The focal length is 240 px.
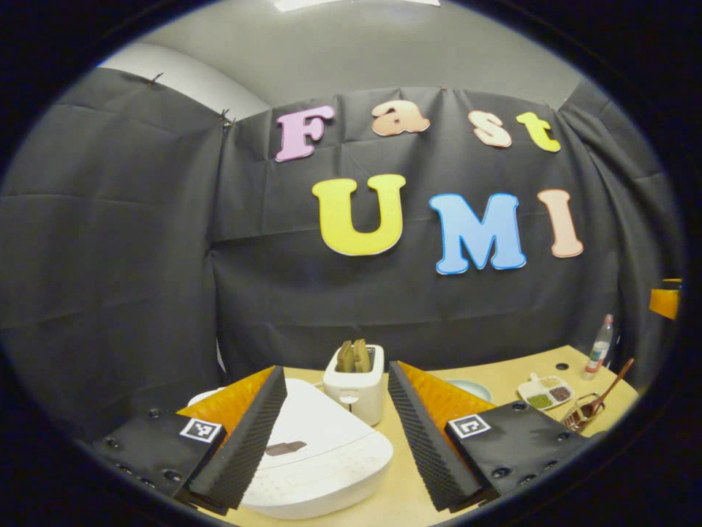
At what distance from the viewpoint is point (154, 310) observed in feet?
2.145

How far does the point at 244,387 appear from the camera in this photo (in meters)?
0.107

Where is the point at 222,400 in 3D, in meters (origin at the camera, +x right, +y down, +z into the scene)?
(-0.065, 0.081, 0.088)

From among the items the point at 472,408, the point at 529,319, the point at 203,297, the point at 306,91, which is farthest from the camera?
the point at 306,91

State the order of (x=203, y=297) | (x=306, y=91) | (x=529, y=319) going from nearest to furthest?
1. (x=529, y=319)
2. (x=203, y=297)
3. (x=306, y=91)

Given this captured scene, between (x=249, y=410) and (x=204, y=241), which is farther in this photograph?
(x=204, y=241)

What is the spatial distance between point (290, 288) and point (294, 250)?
17.2 centimetres

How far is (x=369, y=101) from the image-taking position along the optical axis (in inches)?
34.64

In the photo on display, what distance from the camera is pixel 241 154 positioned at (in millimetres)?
1043

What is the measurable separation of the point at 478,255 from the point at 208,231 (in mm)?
1198

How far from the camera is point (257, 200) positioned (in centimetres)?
97.6

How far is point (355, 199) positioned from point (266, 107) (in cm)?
280.5

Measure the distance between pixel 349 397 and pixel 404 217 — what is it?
673 millimetres

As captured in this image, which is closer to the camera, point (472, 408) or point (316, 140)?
point (472, 408)

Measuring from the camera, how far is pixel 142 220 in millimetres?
626

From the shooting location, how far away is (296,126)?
97.8 cm

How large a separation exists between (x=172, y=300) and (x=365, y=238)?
84.4cm

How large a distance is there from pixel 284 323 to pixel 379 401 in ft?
1.832

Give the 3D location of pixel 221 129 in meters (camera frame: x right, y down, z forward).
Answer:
(-0.773, -0.953, 1.044)

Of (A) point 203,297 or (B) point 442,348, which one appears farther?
(A) point 203,297

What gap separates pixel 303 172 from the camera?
93.5 cm

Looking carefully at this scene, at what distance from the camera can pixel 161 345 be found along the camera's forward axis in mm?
649

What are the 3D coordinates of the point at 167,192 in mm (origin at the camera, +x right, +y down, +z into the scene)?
(-793, -364, 739)
